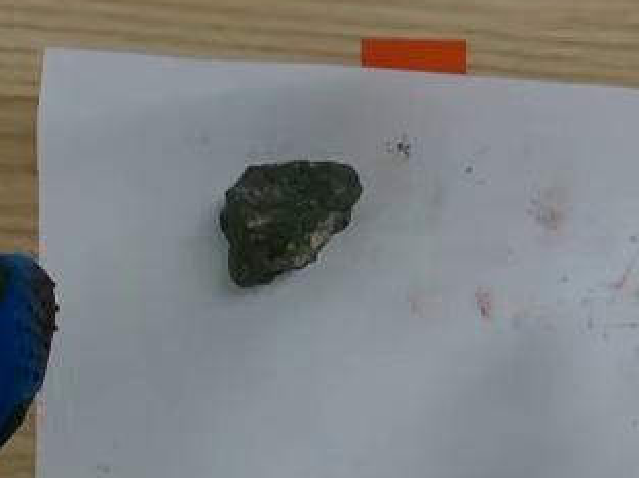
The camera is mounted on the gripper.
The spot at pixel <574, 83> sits 163 millimeters from the camera.
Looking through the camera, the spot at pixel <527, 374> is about 170 millimeters away.
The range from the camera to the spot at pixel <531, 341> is 169 millimeters.
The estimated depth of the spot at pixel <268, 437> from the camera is 169 millimeters.
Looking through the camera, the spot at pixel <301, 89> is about 160 millimeters away.
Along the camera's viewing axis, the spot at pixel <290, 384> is 168 millimeters out.
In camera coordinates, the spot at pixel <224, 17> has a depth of 159 millimeters.
